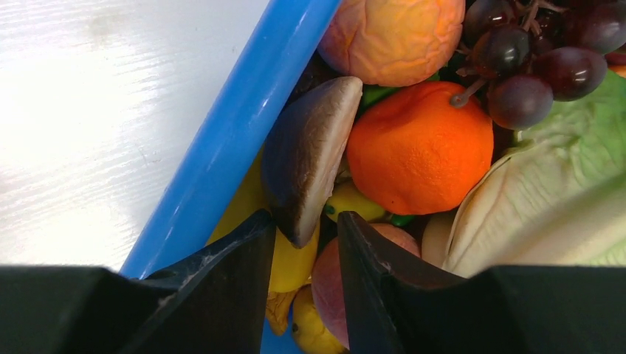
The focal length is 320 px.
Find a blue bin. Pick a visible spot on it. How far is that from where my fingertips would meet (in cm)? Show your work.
Where the fingertips would meet: at (305, 214), depth: about 14.9 cm
Blue bin: at (290, 29), depth: about 9.4 cm
Ahead = object depth - fingertip depth = 9.4 - 14.9 = -5.5 cm
Right of the fingertips: about -0.3 cm
Down from the fingertips: about -6.2 cm
Straight-line distance = sqrt(ahead^2 + right^2 + down^2) = sqrt((-5.5)^2 + (-0.3)^2 + (-6.2)^2) = 8.3 cm
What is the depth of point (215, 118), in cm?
9.5
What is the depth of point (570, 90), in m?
0.116
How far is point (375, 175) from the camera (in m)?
0.158
